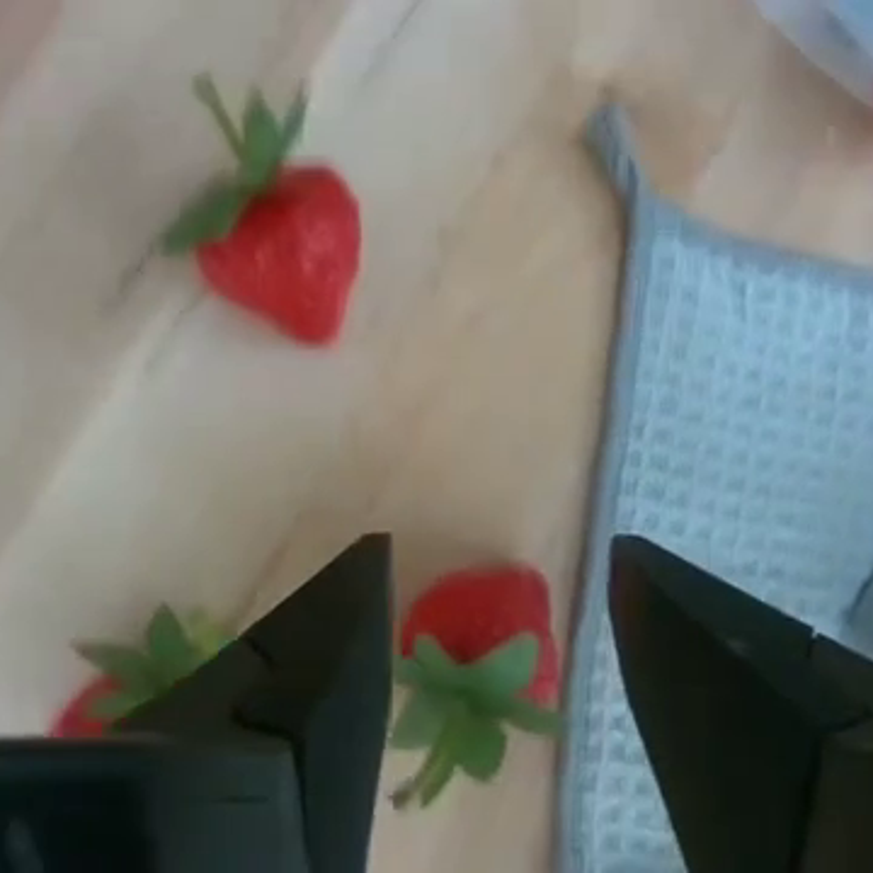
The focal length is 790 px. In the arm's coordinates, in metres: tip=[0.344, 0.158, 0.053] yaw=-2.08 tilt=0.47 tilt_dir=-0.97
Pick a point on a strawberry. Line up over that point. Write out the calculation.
Strawberry: at (476, 636)
Going straight down, the gripper lands at: (433, 535)
Offset right in the picture ≈ 0.008 m
Offset up in the picture ≈ -0.021 m
Picture right, in the arm's axes = (cos(yaw), sin(yaw)) = (cos(-2.08), sin(-2.08)) = (-0.487, -0.873)
Picture up, in the arm's axes = (-sin(yaw), cos(yaw)) = (0.873, -0.487)
Move = offset right × picture right + offset up × picture up = 0.008 × (-0.487, -0.873) + (-0.021) × (0.873, -0.487) = (-0.022, 0.003) m
New position = tip + move = (0.344, 0.158) + (-0.022, 0.003) = (0.322, 0.161) m
Distance to move = √((-0.022)² + 0.003²) = 0.022 m
Lined up before the move (within 0.02 m)? 0.022 ≥ 0.02, so no
